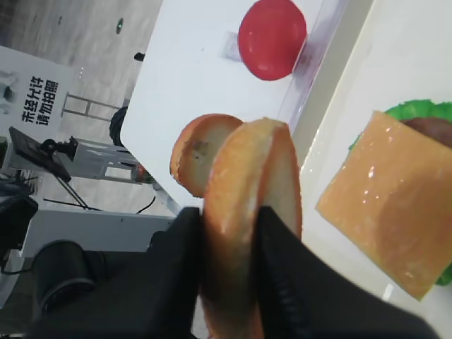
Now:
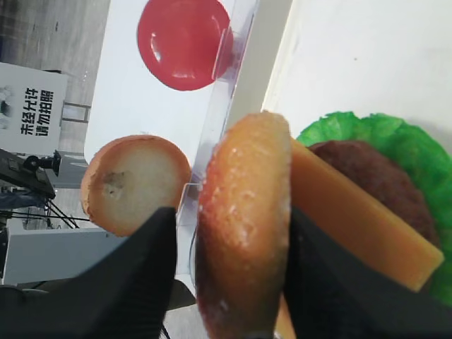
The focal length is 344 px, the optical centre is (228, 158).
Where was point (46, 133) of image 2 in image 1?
[46, 123]
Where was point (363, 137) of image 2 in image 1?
[439, 116]
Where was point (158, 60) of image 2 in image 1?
[250, 53]
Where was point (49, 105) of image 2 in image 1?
[53, 95]
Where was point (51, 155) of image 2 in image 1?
[67, 141]
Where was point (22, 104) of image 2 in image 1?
[26, 92]
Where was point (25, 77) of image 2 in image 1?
[32, 65]
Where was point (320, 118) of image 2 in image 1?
[399, 104]
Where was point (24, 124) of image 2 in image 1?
[25, 111]
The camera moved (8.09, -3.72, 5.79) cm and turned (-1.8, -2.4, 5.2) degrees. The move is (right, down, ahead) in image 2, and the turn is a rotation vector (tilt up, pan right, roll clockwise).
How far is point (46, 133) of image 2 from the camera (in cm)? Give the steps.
Same point in image 1: (46, 123)
Lens distortion: small
Corrected for the turn = (46, 123) rotated by (1.8, 2.4, -5.2) degrees = (61, 129)
Disparity in x = 61 − 46 = 15 px
Pixels from centre = 61 − 228 = -167 px
Depth = (focal length × move right − pixels from centre × move ahead) ÷ disparity = (344 × 8.09 − (-167) × 5.79) ÷ 15 = (2782.96 − (-966.93)) ÷ 15 = 3749.89 ÷ 15 = 250.0 cm
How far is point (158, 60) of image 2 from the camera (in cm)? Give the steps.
Same point in image 1: (250, 53)
Lens distortion: small
Corrected for the turn = (250, 53) rotated by (1.8, 2.4, -5.2) degrees = (255, 38)
Disparity in x = 255 − 158 = 97 px
Pixels from centre = 255 − 228 = 27 px
Depth = (focal length × move right − pixels from centre × move ahead) ÷ disparity = (344 × 8.09 − 27 × 5.79) ÷ 97 = (2782.96 − 156.33) ÷ 97 = 2626.63 ÷ 97 = 27.1 cm
